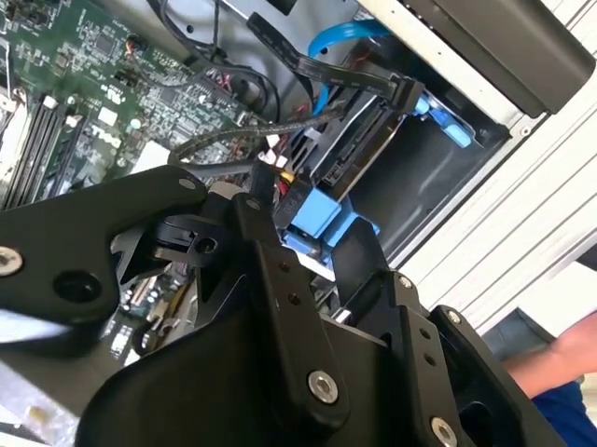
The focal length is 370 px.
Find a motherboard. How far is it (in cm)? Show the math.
Position in the image: (100, 104)
Edge pixels: (18, 104), (240, 104)
Size in the image = 240 - 18 = 222 px
True size ≈ 18.9 cm
Distance from the camera = focal length · true size / size in the image = 370 · 18.9 / 222 = 31.5 cm
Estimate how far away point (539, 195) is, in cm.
38.7
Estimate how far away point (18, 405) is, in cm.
6.0
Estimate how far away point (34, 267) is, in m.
0.064
